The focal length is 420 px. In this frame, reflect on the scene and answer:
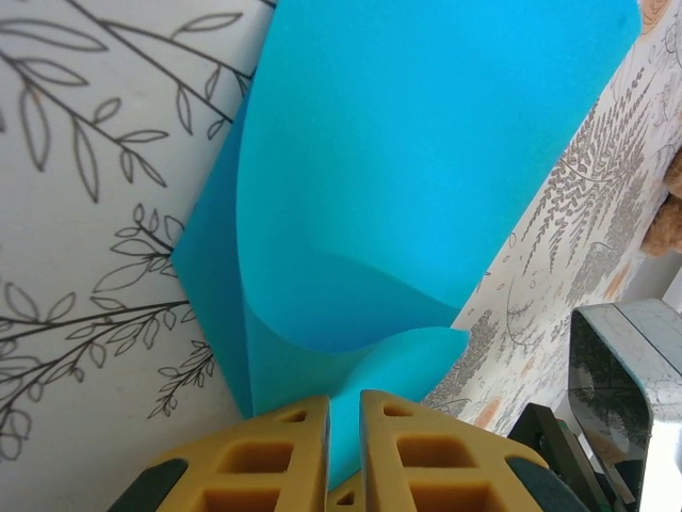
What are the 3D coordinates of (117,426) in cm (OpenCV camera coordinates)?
(-3.5, 2.7, 6.7)

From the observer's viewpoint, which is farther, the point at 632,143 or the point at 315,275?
the point at 632,143

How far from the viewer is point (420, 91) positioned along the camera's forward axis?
2.94 inches

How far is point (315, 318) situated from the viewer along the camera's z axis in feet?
0.272

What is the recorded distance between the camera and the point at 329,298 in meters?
0.083

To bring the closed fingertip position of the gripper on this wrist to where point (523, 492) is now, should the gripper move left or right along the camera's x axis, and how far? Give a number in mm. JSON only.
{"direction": "right", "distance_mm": 23}

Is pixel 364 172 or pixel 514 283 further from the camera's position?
pixel 514 283

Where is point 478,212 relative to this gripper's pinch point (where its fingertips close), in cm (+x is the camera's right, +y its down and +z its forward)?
(3.3, -4.6, 1.0)

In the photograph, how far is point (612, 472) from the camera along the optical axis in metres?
0.125

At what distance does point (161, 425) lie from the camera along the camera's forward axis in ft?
0.241

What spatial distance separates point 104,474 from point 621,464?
132 mm

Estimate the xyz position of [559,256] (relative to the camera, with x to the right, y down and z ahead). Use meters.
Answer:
(0.116, 0.000, 0.217)

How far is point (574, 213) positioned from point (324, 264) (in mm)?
170

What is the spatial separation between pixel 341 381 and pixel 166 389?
0.040 m

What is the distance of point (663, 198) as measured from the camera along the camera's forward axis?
0.395 metres

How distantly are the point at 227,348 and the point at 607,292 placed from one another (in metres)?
0.445

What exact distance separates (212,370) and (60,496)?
1.14 inches

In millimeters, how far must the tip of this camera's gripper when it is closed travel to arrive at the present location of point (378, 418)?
19

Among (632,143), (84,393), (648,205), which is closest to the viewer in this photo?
(84,393)

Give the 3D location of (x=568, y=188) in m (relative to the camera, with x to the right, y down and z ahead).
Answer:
(0.098, -0.029, 0.177)

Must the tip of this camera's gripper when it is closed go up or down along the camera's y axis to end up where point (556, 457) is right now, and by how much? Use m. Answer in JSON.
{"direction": "down", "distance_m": 0.035}

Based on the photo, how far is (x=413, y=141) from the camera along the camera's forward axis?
7.9cm

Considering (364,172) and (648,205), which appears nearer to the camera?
(364,172)

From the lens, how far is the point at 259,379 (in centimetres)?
8.2

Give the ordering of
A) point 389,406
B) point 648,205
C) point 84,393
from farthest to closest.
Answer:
point 648,205, point 389,406, point 84,393

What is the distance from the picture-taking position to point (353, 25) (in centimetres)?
6.2
